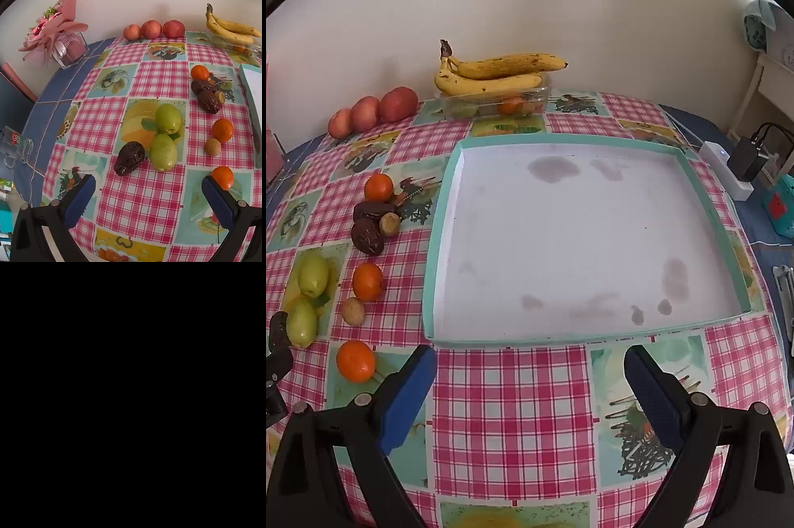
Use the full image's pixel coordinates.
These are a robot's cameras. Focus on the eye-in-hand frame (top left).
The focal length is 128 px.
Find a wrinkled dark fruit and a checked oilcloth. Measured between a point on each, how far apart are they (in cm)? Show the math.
Wrinkled dark fruit: at (129, 158), depth ≈ 17.7 cm
Checked oilcloth: at (155, 199), depth ≈ 17.1 cm
Offset in the image plane ≈ 7.2 cm
Depth offset = 17.7 - 17.1 = 0.6 cm
Distance = sqrt(offset in the image plane^2 + depth offset^2) = sqrt(7.2^2 + 0.6^2) = 7.2 cm
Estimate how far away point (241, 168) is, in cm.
16.2
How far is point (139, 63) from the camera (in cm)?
30.1
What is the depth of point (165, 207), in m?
0.164
